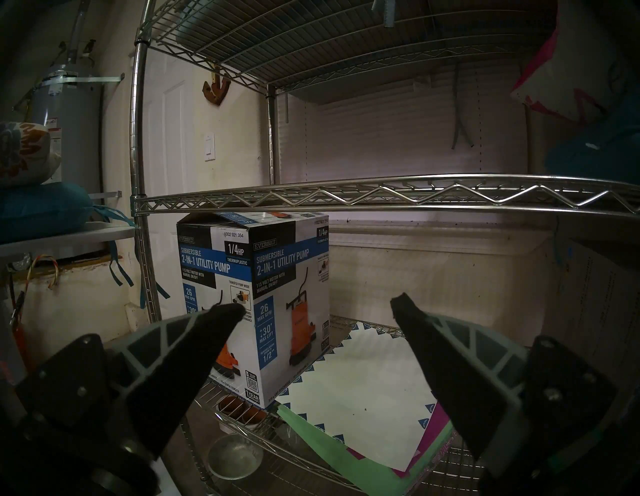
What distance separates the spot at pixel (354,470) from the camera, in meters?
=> 0.27
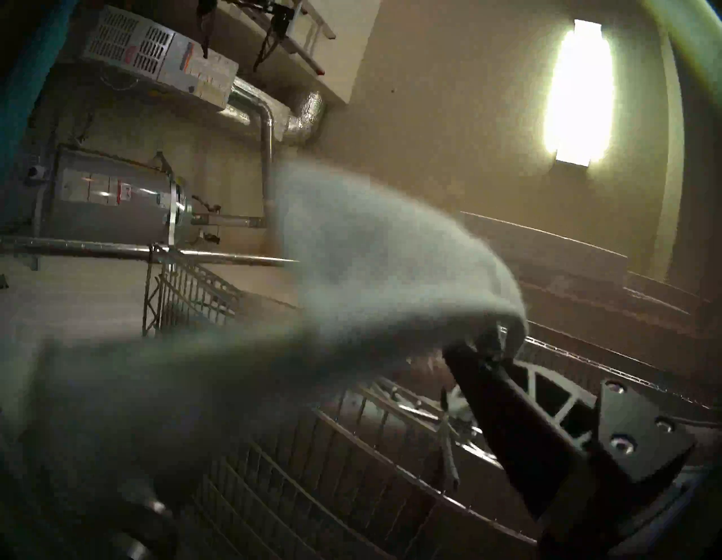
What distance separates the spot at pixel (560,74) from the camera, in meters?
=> 1.60
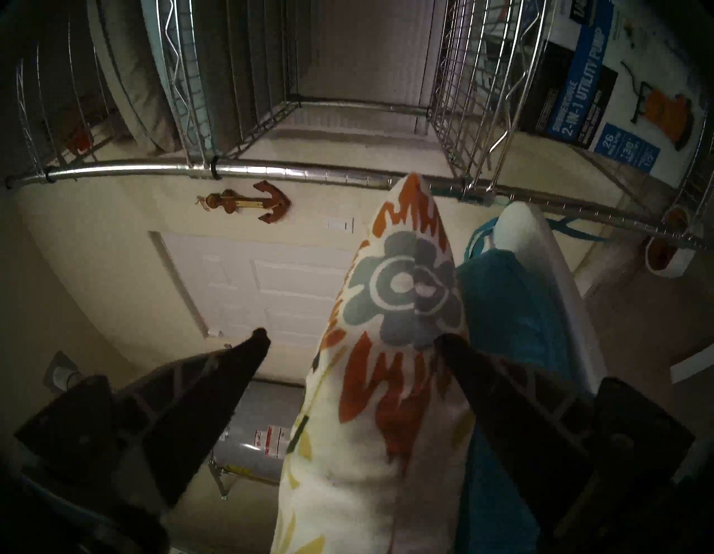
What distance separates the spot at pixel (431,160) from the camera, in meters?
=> 0.79
